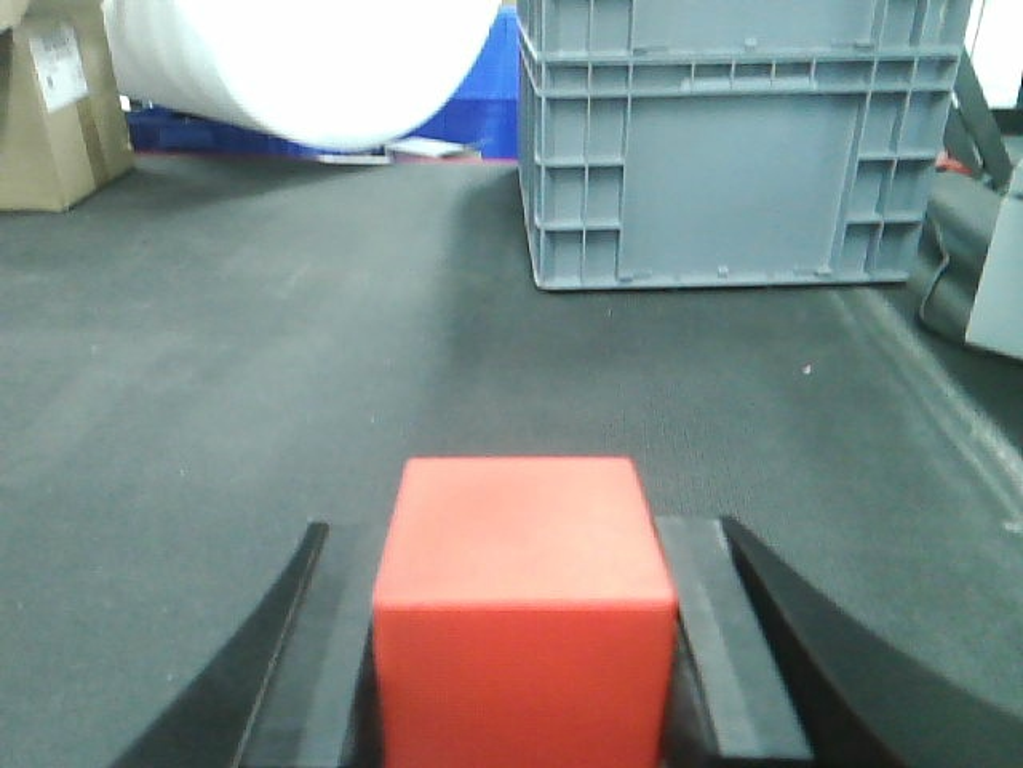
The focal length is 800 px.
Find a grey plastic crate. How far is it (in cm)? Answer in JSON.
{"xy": [784, 168], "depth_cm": 80.8}
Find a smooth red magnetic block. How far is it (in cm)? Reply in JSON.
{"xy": [528, 608], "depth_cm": 8.8}
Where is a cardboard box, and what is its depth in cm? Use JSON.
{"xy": [66, 143], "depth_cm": 115.9}
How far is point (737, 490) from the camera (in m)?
0.545
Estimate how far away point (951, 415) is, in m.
0.623
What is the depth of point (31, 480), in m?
0.560
